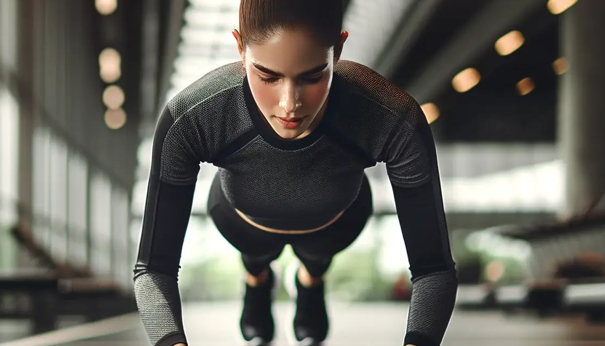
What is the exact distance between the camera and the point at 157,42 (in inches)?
940

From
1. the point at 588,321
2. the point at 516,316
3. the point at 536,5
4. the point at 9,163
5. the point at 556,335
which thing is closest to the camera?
the point at 556,335

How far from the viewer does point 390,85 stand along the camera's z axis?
2.41 metres

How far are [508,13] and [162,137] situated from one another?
56.0 feet

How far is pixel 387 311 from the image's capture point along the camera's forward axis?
49.5ft

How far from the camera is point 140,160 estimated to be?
118ft

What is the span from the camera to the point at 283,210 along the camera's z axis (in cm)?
273

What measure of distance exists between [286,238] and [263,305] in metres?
0.98

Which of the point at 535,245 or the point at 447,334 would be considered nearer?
the point at 447,334

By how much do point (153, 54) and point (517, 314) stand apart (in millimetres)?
15752

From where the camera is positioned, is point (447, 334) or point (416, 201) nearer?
point (416, 201)

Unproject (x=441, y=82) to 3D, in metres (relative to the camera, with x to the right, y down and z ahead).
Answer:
(3.88, -2.52, 24.61)

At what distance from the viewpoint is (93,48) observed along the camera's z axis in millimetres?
24133

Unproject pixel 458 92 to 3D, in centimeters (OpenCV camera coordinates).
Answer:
(456, -237, 2579)

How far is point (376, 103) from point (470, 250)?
28.7 meters

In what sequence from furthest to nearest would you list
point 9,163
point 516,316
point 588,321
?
point 9,163 > point 516,316 > point 588,321

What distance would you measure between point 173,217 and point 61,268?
340 inches

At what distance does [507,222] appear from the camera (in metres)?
31.0

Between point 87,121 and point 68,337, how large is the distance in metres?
19.7

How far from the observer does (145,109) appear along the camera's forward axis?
3353 centimetres

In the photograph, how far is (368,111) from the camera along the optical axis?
2.32m

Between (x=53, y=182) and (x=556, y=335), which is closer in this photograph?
(x=556, y=335)

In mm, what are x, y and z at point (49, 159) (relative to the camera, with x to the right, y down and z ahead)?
(-4911, -262, 16814)
